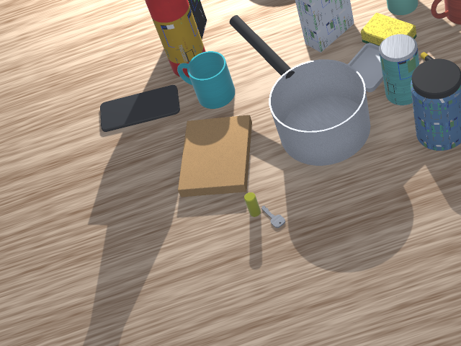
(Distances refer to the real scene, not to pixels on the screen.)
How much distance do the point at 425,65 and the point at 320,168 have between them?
25.7 centimetres

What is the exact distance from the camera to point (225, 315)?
154.1 cm

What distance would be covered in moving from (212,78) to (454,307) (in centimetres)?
61.7

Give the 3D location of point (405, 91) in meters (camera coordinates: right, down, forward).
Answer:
(0.310, -0.145, 1.690)

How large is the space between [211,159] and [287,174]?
0.14m

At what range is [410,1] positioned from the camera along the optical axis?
1843mm

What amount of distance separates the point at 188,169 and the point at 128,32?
1.446 ft

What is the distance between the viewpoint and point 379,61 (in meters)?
1.80

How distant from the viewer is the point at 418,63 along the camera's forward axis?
5.459ft

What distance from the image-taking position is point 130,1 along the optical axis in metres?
2.08

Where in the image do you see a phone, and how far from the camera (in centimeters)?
(140, 108), 186.2 centimeters

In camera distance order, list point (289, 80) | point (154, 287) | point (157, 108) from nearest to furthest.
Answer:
1. point (154, 287)
2. point (289, 80)
3. point (157, 108)

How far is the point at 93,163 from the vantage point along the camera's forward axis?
1.81m

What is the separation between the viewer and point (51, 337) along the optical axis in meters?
1.59

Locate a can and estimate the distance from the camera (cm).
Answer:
(398, 67), 164.4 cm

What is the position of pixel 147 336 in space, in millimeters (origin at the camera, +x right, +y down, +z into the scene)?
(-135, 266, 1549)

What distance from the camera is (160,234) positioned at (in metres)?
1.67

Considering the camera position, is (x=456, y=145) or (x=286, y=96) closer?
(x=456, y=145)

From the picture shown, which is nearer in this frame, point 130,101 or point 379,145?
point 379,145
